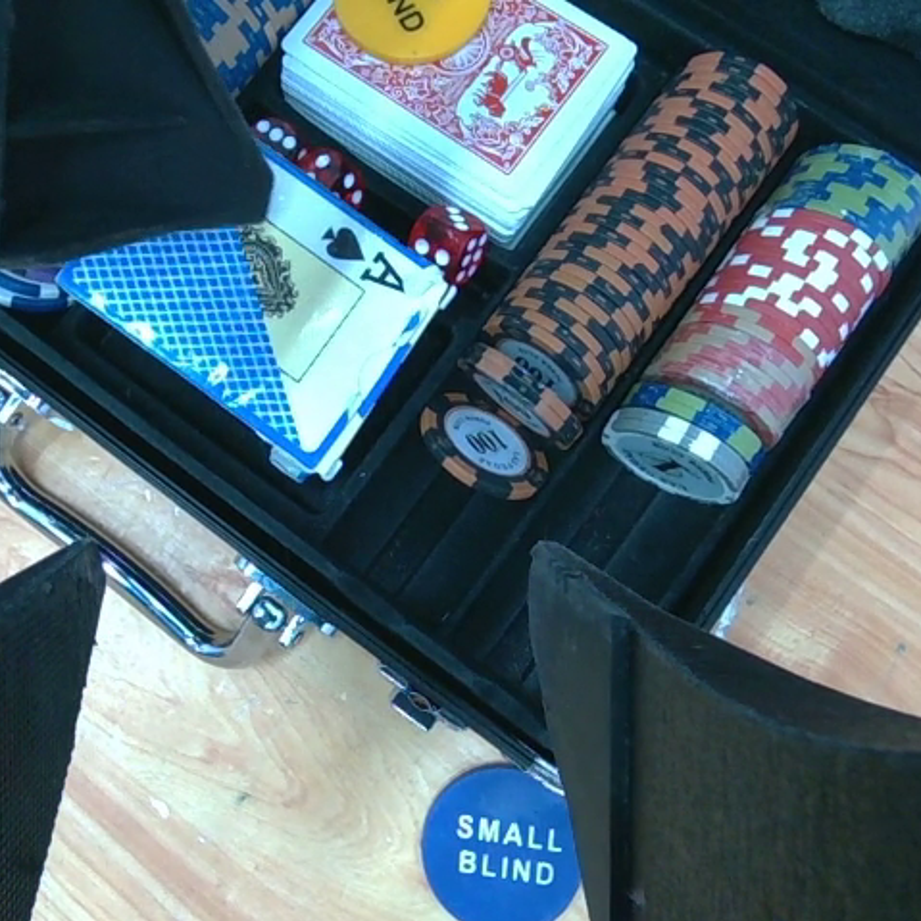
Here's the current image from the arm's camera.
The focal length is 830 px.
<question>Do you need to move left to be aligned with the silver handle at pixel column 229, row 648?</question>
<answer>yep</answer>
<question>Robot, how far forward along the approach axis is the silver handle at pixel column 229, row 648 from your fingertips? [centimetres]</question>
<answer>about 3.4 cm</answer>
